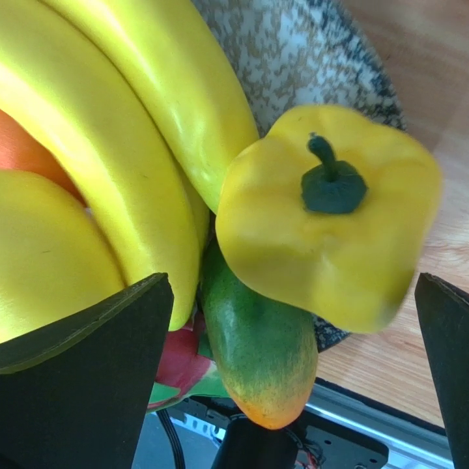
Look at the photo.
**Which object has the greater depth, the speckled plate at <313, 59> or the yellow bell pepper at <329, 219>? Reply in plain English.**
Of the speckled plate at <313, 59> and the yellow bell pepper at <329, 219>, the more remote from the camera is the speckled plate.

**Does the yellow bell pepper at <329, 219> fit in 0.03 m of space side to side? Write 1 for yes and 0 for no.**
0

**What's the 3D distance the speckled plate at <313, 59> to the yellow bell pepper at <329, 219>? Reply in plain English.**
The vector from the speckled plate at <313, 59> to the yellow bell pepper at <329, 219> has a length of 76 mm.

